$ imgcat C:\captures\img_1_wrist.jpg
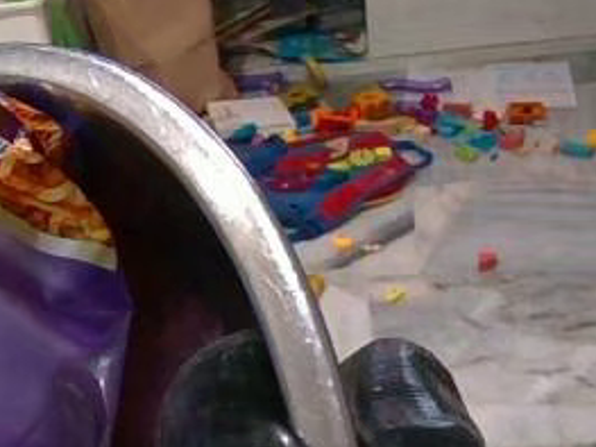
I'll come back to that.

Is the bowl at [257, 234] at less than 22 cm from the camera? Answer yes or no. Yes.
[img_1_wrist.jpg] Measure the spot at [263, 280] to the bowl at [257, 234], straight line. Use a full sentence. In the real scene, the spot at [263, 280] and the bowl at [257, 234] are separated by 0.6 cm, point to point.
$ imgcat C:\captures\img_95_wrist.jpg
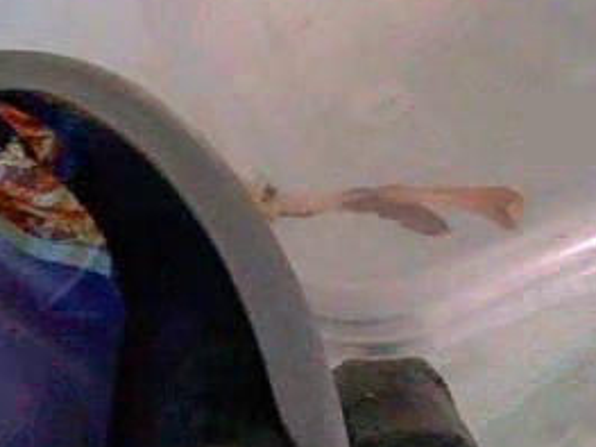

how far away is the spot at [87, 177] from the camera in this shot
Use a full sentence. From the viewpoint of this photo, the spot at [87, 177] is 12.3 cm away.
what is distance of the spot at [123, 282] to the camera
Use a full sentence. The camera sees the spot at [123, 282] at a depth of 11.7 cm.
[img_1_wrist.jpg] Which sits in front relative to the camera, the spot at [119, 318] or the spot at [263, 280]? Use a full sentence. Of the spot at [119, 318] and the spot at [263, 280], the camera is closer to the spot at [263, 280].
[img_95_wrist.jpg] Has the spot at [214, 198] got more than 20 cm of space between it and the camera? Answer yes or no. No.
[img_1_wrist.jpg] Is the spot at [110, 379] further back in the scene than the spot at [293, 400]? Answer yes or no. Yes.
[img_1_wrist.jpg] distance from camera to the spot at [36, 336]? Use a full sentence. In camera coordinates, the spot at [36, 336] has a depth of 10.9 cm.
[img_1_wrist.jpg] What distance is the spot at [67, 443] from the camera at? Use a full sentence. From where the picture was taken, the spot at [67, 443] is about 10.5 cm away.
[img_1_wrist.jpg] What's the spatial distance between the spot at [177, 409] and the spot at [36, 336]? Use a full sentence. The vector from the spot at [177, 409] to the spot at [36, 336] has a length of 2.4 cm.
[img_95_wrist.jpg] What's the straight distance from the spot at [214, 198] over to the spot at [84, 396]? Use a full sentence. The vector from the spot at [214, 198] to the spot at [84, 396] has a length of 2.8 cm.
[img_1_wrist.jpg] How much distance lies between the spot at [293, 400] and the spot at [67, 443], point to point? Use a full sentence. The segment joining the spot at [293, 400] and the spot at [67, 443] has a length of 3.6 cm.
